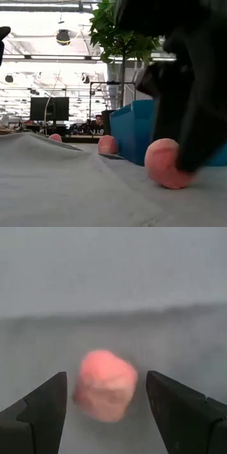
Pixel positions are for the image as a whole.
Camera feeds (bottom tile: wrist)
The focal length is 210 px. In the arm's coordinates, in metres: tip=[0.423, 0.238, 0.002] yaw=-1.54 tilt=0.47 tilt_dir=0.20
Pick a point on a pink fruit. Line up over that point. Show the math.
Pink fruit: pixel (105, 385)
Where the gripper would land: (107, 378)
Gap right in the image ≈ -0.001 m
Gap up in the image ≈ -0.004 m
Image right, in the arm's axes = (cos(yaw), sin(yaw)) = (cos(-1.54), sin(-1.54)) = (0.031, -1.000)
Image up, in the arm's axes = (-sin(yaw), cos(yaw)) = (1.000, 0.031)
Move = gap right × image right + gap up × image up = -0.001 × (0.031, -1.000) + (-0.004) × (1.000, 0.031) = (-0.004, 0.001) m
New position = tip + move = (0.423, 0.238) + (-0.004, 0.001) = (0.419, 0.239) m
Length of the move = √((-0.004)² + 0.001²) = 0.004 m
Lined up before the move (within 0.02 m)? 0.004 < 0.02, so yes
